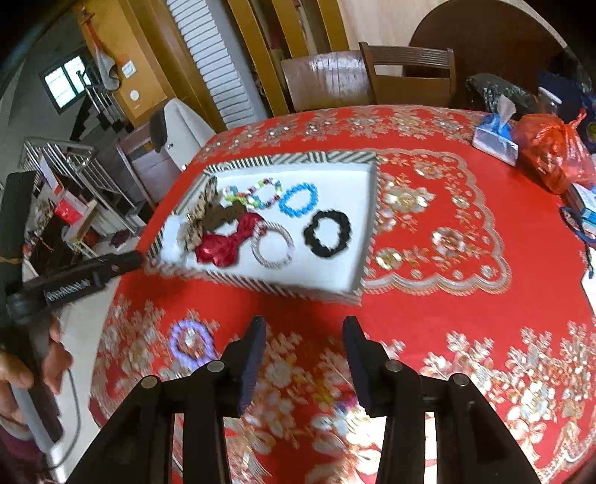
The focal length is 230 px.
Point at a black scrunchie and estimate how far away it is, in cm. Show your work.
Position in the image: (338, 217)
Opposite edges: (304, 235), (351, 232)
Size in the image = √((351 - 304)² + (235 - 232)²) = 47 px
Physical size ≈ 5.9 cm
Depth = focal length × physical size / size in the image = 230 × 5.9 / 47 = 28.9 cm
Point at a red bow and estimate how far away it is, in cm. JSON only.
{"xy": [218, 249], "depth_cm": 28.8}
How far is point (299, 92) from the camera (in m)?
0.802
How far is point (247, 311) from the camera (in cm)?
25.7
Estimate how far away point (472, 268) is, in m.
0.213
